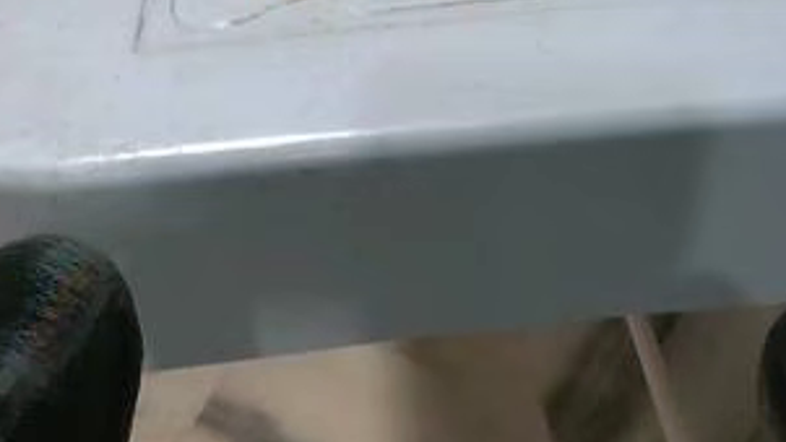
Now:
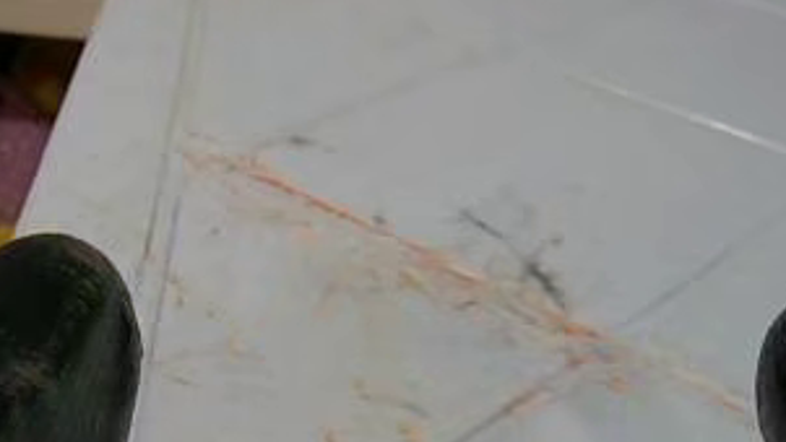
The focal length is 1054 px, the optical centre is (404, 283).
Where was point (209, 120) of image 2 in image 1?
out of view
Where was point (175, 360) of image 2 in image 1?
out of view
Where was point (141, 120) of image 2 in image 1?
out of view
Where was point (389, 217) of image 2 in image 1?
out of view
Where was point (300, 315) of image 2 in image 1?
out of view
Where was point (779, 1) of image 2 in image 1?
out of view
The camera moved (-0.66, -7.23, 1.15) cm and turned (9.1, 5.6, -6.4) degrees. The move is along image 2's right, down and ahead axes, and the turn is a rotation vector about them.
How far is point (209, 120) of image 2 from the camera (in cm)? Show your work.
Same point in image 1: out of view, so can't triangulate
Estimated depth ~ 28.7 cm
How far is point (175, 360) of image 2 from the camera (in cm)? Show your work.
Same point in image 1: out of view, so can't triangulate
Estimated depth ~ 21.0 cm
